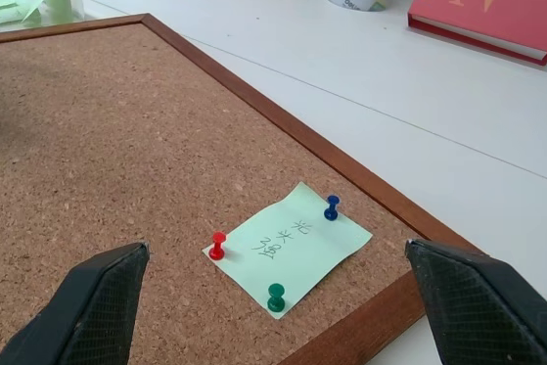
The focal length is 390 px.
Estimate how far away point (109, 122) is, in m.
0.26
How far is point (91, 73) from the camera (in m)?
0.30
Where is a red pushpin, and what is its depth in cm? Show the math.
Position in the image: (217, 245)
Edges: (215, 261), (219, 231)
Apparent size = sqrt((219 - 215)**2 + (261 - 231)**2) = 30 px
Real size ~ 1.5 cm
Distance = focal length * real size / apparent size = 390 * 1.5 / 30 = 19.5 cm
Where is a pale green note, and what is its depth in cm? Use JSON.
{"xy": [288, 245], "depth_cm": 19.1}
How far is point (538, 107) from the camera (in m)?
0.37
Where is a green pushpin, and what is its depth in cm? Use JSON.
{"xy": [276, 299], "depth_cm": 16.8}
